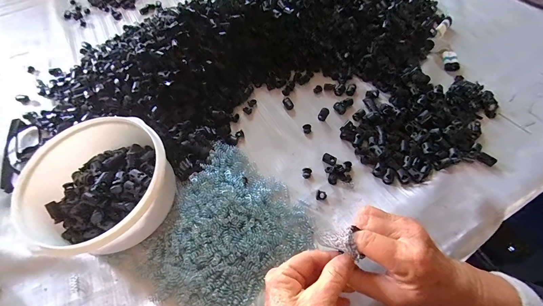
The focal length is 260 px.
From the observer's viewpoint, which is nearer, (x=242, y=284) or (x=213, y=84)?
(x=242, y=284)

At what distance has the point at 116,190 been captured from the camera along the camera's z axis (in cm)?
29.9

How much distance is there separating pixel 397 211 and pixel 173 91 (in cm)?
34.8

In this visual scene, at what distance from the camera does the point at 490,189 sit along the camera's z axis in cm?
32.4

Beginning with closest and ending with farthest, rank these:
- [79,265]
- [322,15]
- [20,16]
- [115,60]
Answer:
[79,265], [115,60], [322,15], [20,16]

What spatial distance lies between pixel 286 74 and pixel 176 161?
0.786 ft

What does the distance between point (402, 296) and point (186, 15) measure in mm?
472

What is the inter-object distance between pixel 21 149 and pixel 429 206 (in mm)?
604

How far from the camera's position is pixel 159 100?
383 millimetres

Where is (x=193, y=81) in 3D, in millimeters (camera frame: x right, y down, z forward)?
(-121, -110, 409)

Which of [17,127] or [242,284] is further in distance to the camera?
[17,127]

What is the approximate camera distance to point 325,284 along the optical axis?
0.219 metres

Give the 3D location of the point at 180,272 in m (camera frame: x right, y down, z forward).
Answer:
(-0.102, 0.135, 0.297)

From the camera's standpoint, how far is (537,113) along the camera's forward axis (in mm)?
366

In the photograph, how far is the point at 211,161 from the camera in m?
0.368

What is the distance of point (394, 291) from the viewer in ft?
0.743

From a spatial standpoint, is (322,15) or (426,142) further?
(322,15)

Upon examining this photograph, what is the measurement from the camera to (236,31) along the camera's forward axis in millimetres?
451

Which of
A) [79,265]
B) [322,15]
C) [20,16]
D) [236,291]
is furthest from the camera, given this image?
[20,16]

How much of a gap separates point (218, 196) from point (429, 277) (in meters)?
0.234

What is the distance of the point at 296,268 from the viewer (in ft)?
0.800

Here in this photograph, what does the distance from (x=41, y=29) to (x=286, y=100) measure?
2.008 ft

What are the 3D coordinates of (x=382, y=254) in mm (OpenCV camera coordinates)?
(92, 84, 219)
